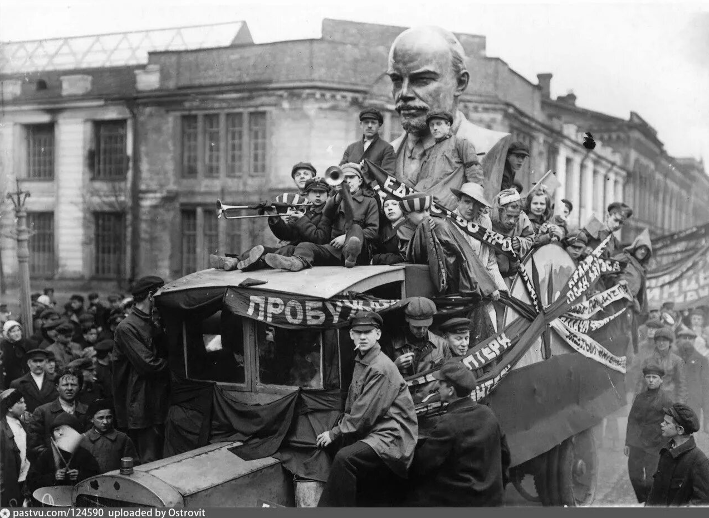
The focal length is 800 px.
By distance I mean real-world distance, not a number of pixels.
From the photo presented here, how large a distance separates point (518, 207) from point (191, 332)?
307 cm

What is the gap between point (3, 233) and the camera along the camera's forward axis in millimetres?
9619

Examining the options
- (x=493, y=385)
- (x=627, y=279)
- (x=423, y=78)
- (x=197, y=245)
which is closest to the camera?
(x=493, y=385)

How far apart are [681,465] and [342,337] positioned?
260 cm

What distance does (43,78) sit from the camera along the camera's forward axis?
9501 mm

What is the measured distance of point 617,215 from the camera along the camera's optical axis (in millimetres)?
8405

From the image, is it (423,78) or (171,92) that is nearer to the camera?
(423,78)

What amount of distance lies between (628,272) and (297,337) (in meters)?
4.55

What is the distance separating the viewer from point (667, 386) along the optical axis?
24.9 ft

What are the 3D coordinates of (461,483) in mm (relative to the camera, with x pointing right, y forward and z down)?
(690, 5129, 1441)

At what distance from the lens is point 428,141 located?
7.57 meters

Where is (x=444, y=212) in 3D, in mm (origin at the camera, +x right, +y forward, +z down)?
(729, 6457, -378)

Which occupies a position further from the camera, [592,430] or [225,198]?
[225,198]

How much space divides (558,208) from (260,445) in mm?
4856

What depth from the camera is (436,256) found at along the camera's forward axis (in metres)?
6.11

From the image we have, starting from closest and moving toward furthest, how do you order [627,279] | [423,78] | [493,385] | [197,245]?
[493,385] < [423,78] < [627,279] < [197,245]

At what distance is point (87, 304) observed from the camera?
1067cm

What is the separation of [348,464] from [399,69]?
152 inches

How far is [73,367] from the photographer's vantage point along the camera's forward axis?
653 centimetres

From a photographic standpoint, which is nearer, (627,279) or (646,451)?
(646,451)

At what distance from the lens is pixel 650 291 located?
380 inches

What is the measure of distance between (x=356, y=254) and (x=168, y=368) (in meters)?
1.82

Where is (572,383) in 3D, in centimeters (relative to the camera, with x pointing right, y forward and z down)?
(205, 753, 117)
